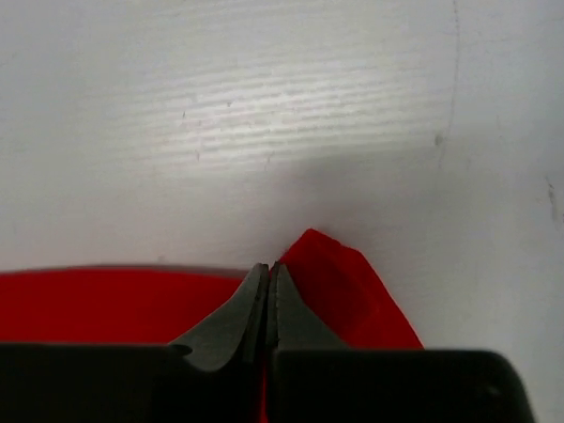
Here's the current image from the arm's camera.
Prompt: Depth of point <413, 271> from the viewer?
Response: 0.169 m

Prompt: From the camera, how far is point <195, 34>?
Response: 0.164 m

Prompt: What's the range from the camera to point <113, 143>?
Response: 0.171 m

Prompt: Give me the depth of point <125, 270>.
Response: 0.175 m

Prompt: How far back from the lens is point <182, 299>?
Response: 0.173 m

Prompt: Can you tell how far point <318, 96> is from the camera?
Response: 0.163 m

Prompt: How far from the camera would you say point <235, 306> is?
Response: 0.102 m

